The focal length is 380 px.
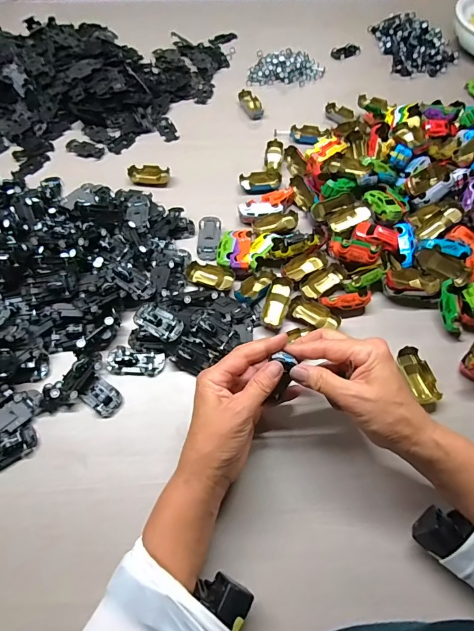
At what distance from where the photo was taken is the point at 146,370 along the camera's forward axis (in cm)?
43.0

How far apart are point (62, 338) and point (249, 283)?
0.785 ft

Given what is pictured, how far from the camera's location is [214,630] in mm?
280

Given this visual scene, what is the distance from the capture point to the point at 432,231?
511mm

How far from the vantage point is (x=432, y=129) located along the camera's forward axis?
0.589m

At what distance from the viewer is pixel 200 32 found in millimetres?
803

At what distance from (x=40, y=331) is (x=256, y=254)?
0.907ft

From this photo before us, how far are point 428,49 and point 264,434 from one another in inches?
32.07

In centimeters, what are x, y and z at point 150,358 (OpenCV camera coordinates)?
(-10.0, 5.0, 43.5)

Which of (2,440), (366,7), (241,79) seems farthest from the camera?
(366,7)

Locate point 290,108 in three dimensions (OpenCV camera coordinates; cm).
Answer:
(9.8, -37.7, 68.5)

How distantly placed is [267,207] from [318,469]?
344 mm

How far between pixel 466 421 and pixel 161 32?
0.915 meters

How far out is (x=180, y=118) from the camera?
0.671 m

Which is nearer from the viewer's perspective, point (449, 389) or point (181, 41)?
point (449, 389)

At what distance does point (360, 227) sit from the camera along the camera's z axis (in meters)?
0.506

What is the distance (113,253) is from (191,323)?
153 mm

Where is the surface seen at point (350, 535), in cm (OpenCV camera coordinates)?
(10.7, 20.7, 35.4)

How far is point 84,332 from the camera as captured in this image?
17.31 inches

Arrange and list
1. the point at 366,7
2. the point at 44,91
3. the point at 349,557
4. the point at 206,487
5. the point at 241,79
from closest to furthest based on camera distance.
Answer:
the point at 206,487, the point at 349,557, the point at 44,91, the point at 241,79, the point at 366,7

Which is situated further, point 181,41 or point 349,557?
point 181,41

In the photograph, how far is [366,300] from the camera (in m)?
0.459
